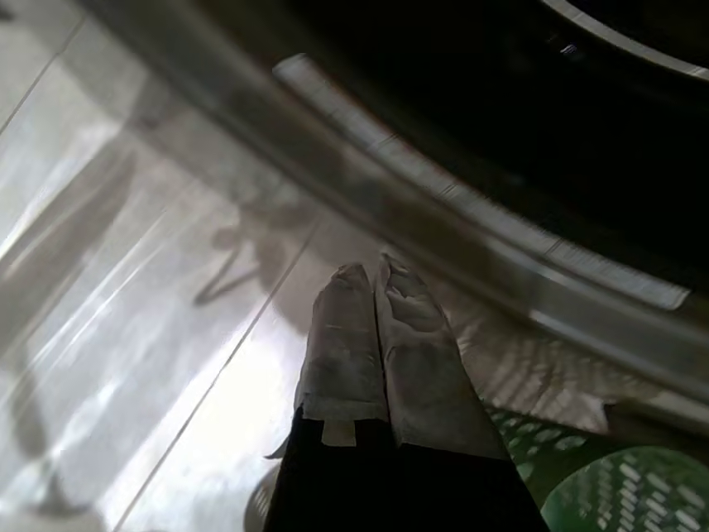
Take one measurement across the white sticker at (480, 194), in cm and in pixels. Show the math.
Physical span ≈ 23.3 cm
Opposite edges: (274, 68), (666, 309)
Apparent span = √((666 − 274)² + (309 − 68)²) = 460 px
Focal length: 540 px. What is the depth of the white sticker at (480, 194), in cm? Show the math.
Depth = focal length × physical span / apparent span = 540 × 23.3 / 460 = 27.4 cm
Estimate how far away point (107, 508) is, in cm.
58.2
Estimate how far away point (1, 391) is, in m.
0.565
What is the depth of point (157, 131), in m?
0.579
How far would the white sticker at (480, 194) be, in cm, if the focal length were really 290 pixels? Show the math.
Depth = focal length × physical span / apparent span = 290 × 23.3 / 460 = 14.7 cm
